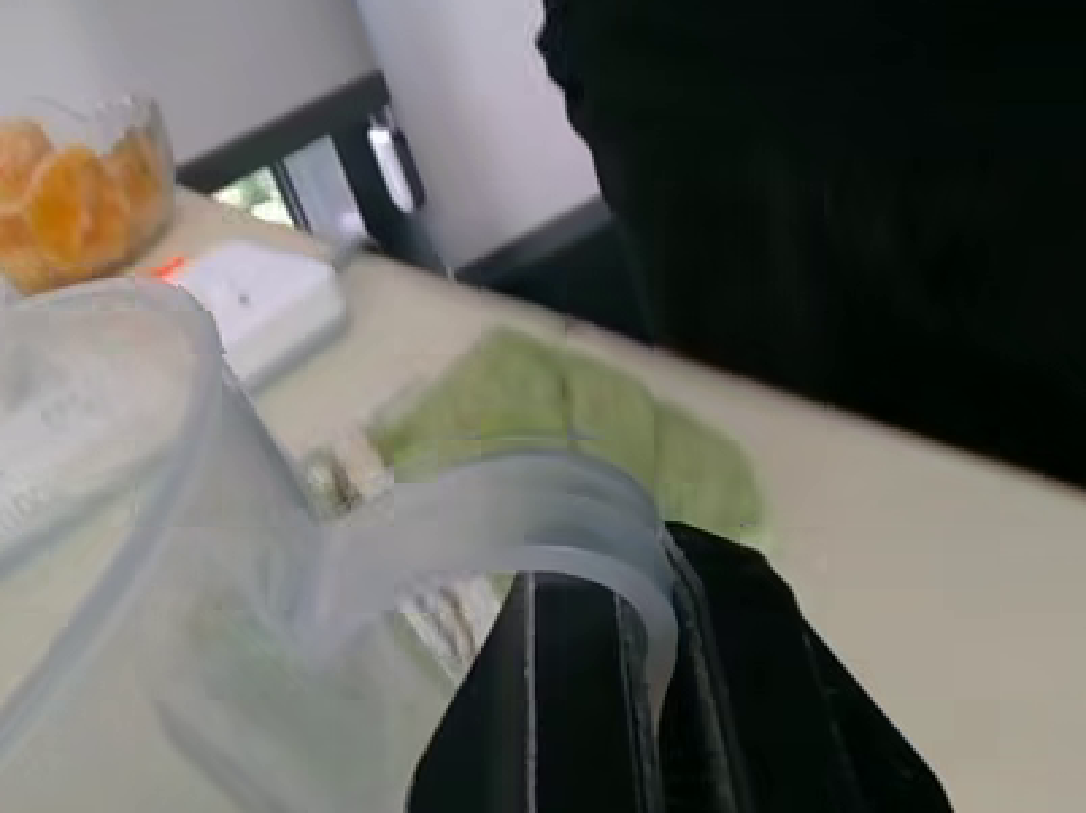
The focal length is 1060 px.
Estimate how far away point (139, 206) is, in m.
0.574
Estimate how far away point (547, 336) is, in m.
0.366
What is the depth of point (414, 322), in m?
0.413
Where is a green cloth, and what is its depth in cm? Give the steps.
Position in the image: (514, 390)
Edges: (422, 395), (743, 456)
Apparent size = √((743 - 422)² + (456 - 395)²) = 327 px
Physical size ≈ 10.0 cm
Distance from the camera = focal length × physical size / apparent size = 1060 × 10.0 / 327 = 32.4 cm
